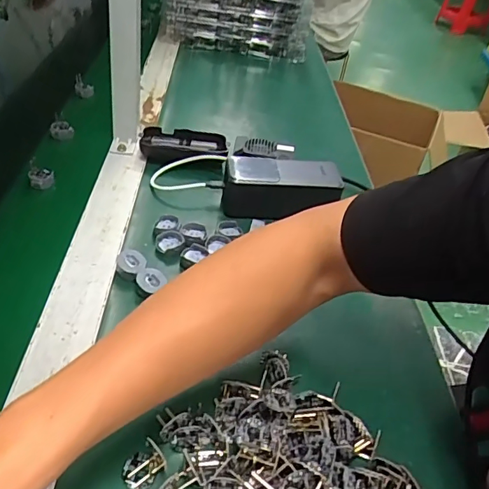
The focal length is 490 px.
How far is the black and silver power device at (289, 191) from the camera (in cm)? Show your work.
Edges: (223, 185), (342, 193)
Physical size ≈ 13.6 cm
Apparent size = √((342 − 223)² + (193 − 185)²) = 119 px
Depth = focal length × physical size / apparent size = 490 × 13.6 / 119 = 56.0 cm
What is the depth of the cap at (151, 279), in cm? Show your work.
Edges: (139, 288), (161, 271)
Physical size ≈ 2.5 cm
Apparent size = √((161 − 139)² + (288 − 271)²) = 28 px
Depth = focal length × physical size / apparent size = 490 × 2.5 / 28 = 43.8 cm
